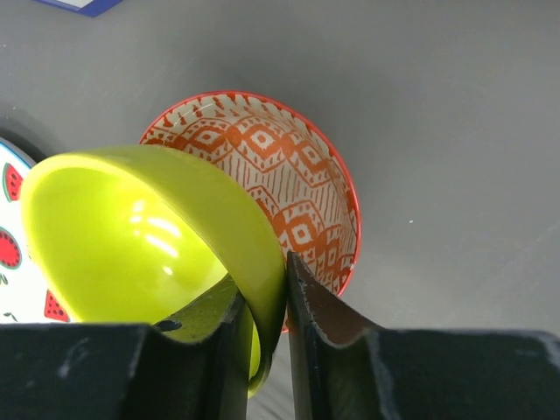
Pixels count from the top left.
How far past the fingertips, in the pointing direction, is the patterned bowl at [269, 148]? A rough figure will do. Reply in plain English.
About 5 cm along the axis.
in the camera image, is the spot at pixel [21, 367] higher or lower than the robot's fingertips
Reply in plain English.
In the camera image, the spot at pixel [21, 367] appears lower than the robot's fingertips.
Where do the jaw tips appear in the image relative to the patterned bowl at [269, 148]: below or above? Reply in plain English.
The jaw tips appear below the patterned bowl at [269, 148] in the image.
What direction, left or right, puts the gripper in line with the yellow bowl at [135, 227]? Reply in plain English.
Looks like left.
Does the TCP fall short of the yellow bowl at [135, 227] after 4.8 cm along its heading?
no
